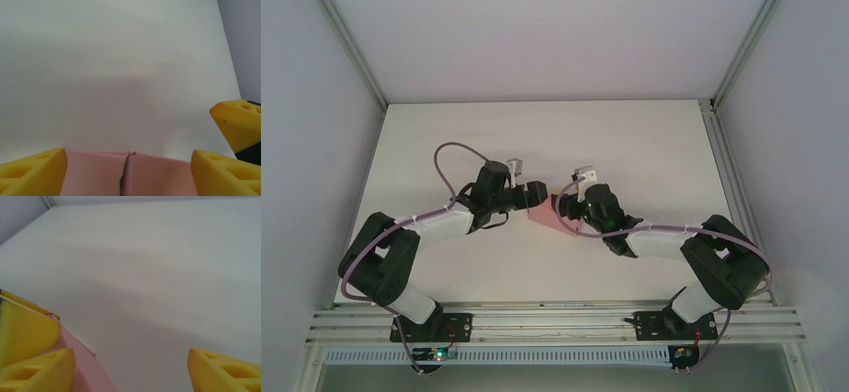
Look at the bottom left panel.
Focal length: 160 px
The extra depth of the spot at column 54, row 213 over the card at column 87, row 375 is 0.400 m.
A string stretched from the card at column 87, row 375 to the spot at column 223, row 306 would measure 0.192 m.
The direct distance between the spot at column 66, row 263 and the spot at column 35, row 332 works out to 0.287 m.
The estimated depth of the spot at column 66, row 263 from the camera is 0.360 m.
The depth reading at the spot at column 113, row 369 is 0.191 m.
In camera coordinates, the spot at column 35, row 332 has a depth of 0.102 m.
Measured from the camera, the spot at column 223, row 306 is 0.205 m away.
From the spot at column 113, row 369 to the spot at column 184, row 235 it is 0.273 m.
